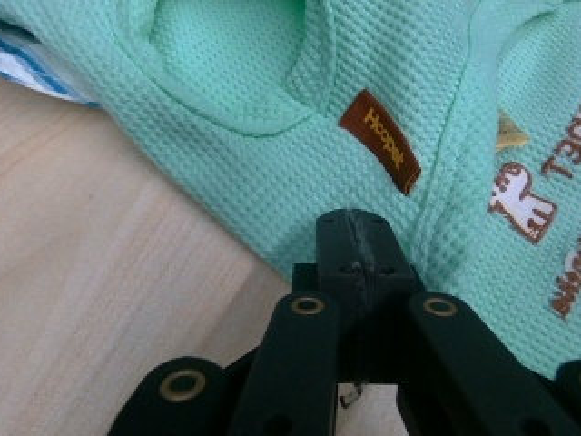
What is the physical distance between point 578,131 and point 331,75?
3.68 inches

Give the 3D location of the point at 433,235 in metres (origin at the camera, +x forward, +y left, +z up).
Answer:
(0.094, -0.035, -0.004)

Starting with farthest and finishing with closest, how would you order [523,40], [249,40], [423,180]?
[523,40]
[249,40]
[423,180]

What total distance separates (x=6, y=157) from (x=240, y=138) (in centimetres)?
7.7

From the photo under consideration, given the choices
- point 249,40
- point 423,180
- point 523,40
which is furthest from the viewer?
point 523,40

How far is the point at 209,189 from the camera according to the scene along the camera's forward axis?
0.098 meters

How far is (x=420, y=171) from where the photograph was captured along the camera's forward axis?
0.306 feet

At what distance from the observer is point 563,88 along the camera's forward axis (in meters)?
0.135

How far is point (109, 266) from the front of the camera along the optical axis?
11.4 centimetres

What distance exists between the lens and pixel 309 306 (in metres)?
0.071

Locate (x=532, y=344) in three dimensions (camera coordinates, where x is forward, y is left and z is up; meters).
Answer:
(0.093, -0.060, -0.031)

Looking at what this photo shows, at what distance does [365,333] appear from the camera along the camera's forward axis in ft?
0.251

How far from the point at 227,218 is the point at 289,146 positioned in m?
0.025

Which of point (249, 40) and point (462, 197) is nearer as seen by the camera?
point (462, 197)

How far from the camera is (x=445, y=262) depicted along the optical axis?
0.094 m

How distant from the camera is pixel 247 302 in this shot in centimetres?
11.2

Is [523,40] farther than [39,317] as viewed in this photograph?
Yes

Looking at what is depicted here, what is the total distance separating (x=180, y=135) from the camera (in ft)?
0.321

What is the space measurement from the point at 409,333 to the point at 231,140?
0.061 meters

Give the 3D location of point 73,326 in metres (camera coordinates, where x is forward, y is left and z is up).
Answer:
(0.109, 0.058, -0.029)

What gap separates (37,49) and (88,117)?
30mm

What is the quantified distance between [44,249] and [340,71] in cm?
9.5
